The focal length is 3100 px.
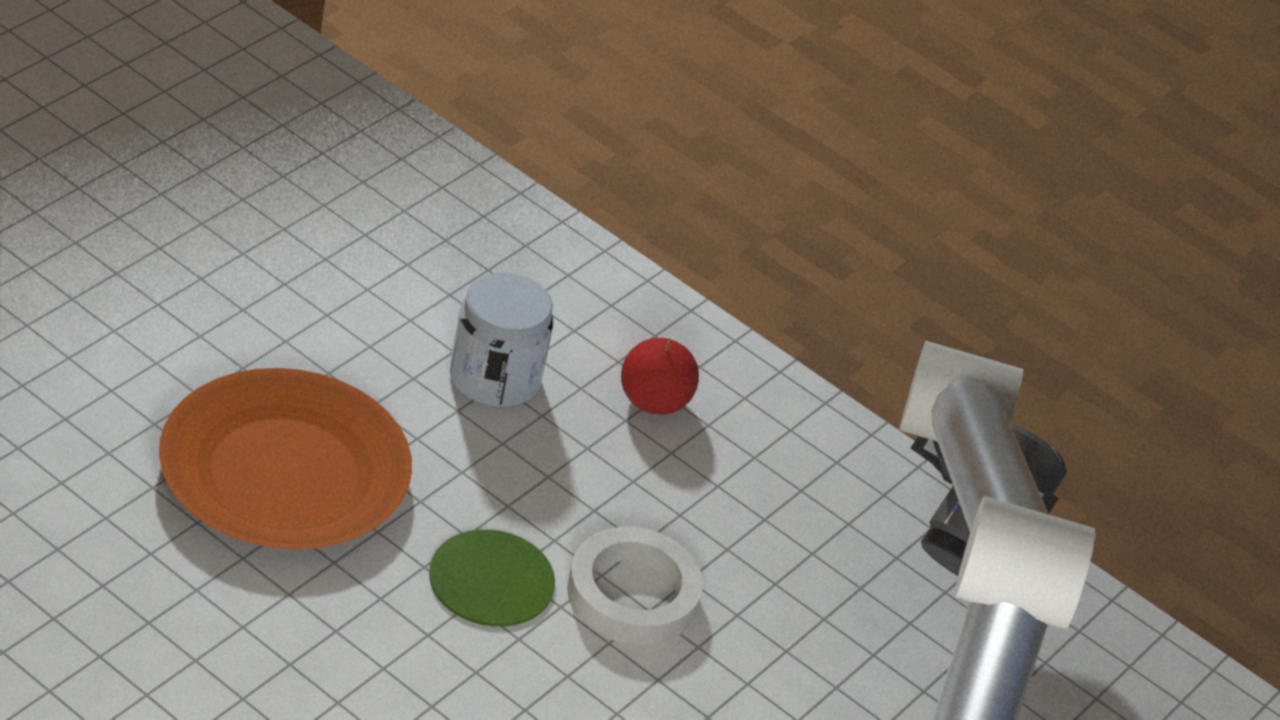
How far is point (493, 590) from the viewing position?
2.551 m

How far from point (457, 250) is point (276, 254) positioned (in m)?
0.168

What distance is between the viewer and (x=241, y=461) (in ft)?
8.558

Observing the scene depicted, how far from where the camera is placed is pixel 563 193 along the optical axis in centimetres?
405.4

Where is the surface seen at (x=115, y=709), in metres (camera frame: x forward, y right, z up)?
(2.399, -0.406, -0.270)

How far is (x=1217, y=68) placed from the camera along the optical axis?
4.512 meters

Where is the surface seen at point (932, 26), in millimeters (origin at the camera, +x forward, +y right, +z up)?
(4466, 421, 480)

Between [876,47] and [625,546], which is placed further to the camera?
[876,47]

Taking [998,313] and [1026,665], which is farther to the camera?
[998,313]

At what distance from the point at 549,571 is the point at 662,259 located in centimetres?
145.2

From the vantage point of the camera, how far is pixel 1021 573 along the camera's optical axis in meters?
2.051

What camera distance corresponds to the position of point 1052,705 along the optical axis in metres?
2.571

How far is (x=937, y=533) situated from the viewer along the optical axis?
2.561 metres

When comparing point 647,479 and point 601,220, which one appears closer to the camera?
point 647,479

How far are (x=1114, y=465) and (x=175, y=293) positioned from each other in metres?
1.506

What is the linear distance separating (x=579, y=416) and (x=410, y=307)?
0.631 ft

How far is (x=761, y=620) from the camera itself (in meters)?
2.584

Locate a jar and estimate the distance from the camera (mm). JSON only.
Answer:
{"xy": [502, 339], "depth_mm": 2657}
